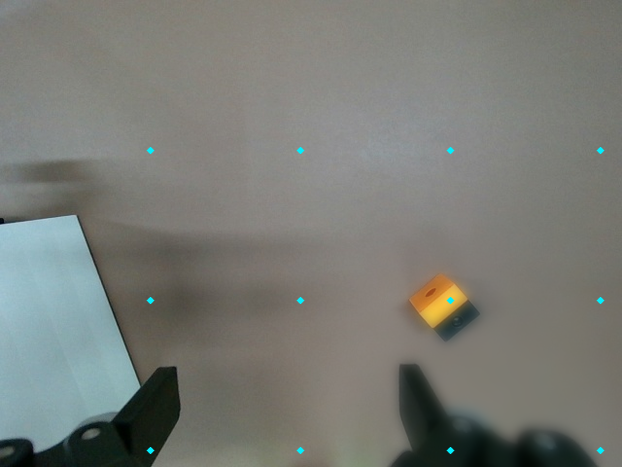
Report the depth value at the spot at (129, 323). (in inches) 26.7 in.
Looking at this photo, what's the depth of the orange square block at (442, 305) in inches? 22.9 in.
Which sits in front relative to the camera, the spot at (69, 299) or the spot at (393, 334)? The spot at (69, 299).
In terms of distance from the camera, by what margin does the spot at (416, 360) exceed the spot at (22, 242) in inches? 6.4 in.
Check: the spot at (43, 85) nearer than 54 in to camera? Yes.
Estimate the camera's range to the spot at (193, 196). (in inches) 25.3 in.
